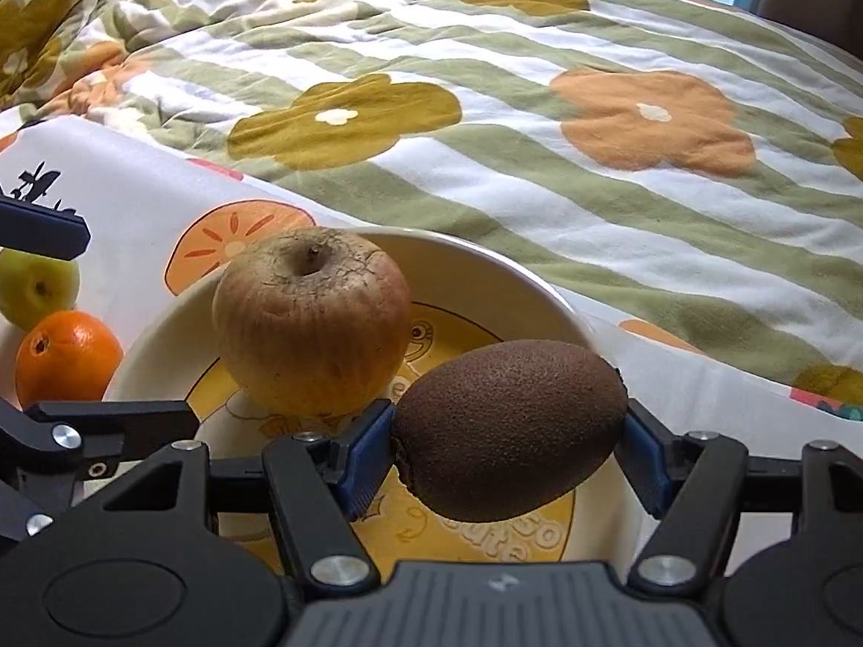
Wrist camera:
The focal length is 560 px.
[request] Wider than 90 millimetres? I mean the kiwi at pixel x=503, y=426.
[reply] No
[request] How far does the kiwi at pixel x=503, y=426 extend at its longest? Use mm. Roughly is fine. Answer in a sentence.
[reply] I'd say 56 millimetres.
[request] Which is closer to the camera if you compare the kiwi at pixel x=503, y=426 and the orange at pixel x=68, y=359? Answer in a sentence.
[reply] I'd say the kiwi.
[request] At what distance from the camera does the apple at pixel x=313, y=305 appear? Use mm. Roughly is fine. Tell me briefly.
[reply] About 167 millimetres.
